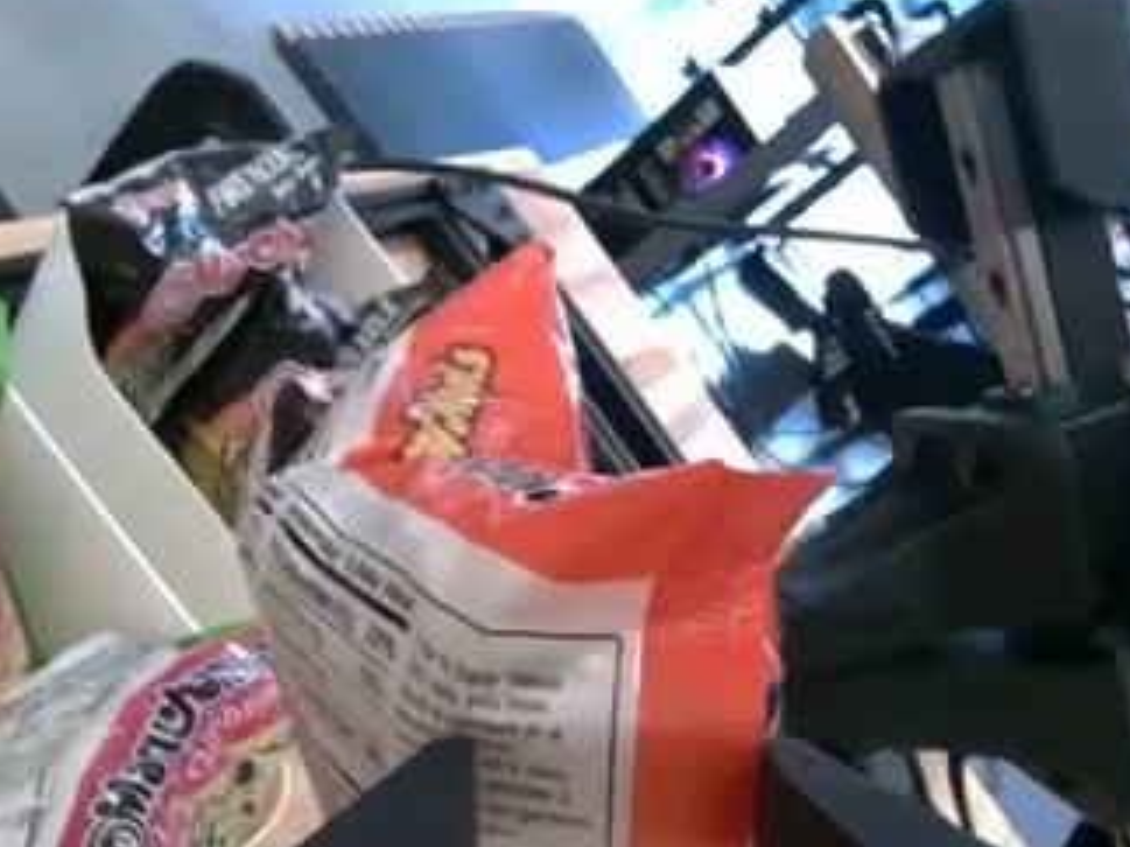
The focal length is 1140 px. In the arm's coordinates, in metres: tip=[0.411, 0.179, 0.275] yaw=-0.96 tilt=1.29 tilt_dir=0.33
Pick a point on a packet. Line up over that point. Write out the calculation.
Packet: at (537, 687)
Where the gripper would land: (616, 794)
Offset right in the picture ≈ -0.012 m
Offset up in the picture ≈ 0.005 m
Picture right, in the arm's axes = (cos(yaw), sin(yaw)) = (cos(-0.96), sin(-0.96)) = (0.574, -0.819)
Picture up, in the arm's axes = (-sin(yaw), cos(yaw)) = (0.819, 0.574)
Move = offset right * picture right + offset up * picture up = -0.012 * (0.574, -0.819) + 0.005 * (0.819, 0.574) = (-0.003, 0.013) m
Goal = tip + move = (0.411, 0.179) + (-0.003, 0.013) = (0.408, 0.192) m
Length of the move = sqrt((-0.003)^2 + 0.013^2) = 0.013 m
Lined up already (within 0.02 m)? 0.013 < 0.02, so yes
